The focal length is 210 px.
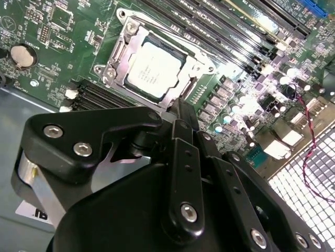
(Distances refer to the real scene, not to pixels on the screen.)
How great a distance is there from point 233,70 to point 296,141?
0.10 m

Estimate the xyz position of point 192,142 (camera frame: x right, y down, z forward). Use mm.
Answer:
(14, 9, 111)

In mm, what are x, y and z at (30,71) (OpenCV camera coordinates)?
(-136, -53, 206)

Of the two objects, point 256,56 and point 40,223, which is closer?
point 40,223

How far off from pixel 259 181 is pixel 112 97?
0.16 m

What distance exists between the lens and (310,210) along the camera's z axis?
0.17 meters

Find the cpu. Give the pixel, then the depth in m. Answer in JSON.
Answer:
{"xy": [154, 69], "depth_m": 0.195}

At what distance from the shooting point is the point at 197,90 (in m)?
0.21

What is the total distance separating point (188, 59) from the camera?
0.625ft

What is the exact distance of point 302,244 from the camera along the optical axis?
78 millimetres

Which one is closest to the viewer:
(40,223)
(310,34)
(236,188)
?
(236,188)

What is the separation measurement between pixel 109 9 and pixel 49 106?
0.12 m

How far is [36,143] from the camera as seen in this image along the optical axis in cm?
6.8

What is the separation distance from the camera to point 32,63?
0.644 feet

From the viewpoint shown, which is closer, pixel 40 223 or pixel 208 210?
pixel 208 210

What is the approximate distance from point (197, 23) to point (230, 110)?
0.316 ft

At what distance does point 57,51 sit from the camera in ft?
0.64

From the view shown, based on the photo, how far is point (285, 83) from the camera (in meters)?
0.20
